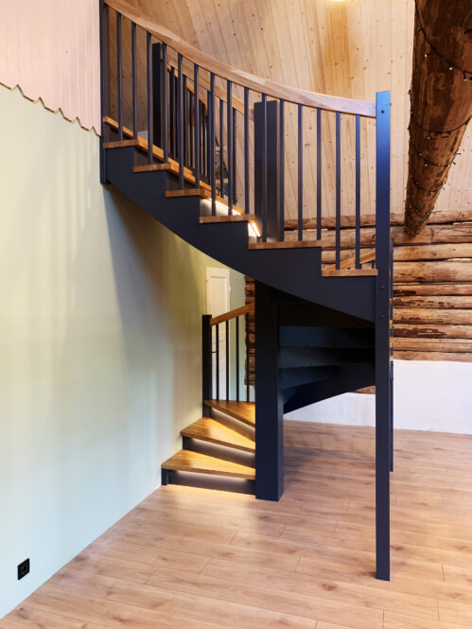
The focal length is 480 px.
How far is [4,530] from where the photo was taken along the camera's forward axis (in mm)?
2348

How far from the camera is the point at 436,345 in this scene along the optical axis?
5.89 m

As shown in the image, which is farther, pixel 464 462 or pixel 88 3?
pixel 464 462

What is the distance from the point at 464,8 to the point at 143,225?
2746mm

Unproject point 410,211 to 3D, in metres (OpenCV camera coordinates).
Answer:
(1.71, -1.01, 4.70)

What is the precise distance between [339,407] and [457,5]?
203 inches

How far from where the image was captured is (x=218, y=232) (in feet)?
9.55

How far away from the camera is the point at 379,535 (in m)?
2.68

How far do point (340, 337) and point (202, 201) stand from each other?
1416mm

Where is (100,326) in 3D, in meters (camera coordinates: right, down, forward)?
(-0.90, 0.08, 3.18)

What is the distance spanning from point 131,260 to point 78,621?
2258 mm

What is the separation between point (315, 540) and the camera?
3.07 m

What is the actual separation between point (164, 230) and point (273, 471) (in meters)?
2.15

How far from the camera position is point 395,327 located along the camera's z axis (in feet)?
19.7

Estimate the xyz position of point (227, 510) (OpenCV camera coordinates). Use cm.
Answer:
(-6, 143, 350)

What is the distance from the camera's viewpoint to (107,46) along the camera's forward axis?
10.9ft

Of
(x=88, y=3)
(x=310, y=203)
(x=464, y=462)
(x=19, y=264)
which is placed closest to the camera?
(x=19, y=264)

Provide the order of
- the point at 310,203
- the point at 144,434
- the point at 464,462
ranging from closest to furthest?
the point at 144,434, the point at 464,462, the point at 310,203

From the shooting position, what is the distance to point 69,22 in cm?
284

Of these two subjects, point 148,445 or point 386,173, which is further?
point 148,445

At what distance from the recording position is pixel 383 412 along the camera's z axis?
8.74 feet

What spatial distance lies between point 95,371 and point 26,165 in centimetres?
131

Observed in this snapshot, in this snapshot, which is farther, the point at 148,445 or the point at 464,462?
the point at 464,462
